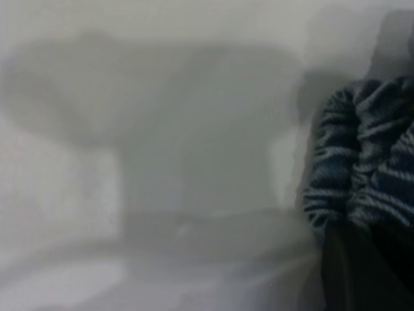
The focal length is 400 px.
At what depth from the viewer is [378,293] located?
0.284 feet

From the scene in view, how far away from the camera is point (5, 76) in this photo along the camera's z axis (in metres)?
0.187

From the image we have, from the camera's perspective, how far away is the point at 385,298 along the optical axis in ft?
0.278
